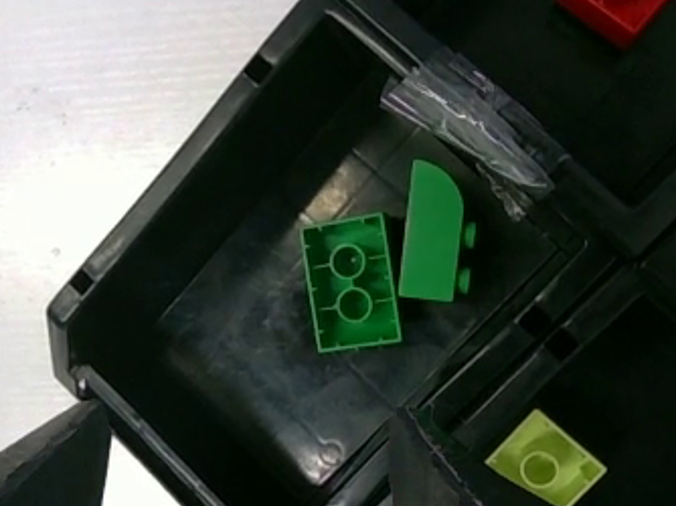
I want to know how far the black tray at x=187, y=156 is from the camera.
Approx. 0.248 m.
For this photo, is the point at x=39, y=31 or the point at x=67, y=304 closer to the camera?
The point at x=67, y=304.
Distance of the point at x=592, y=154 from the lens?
Approx. 0.296 m.
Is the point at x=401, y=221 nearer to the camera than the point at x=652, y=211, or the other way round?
The point at x=652, y=211.
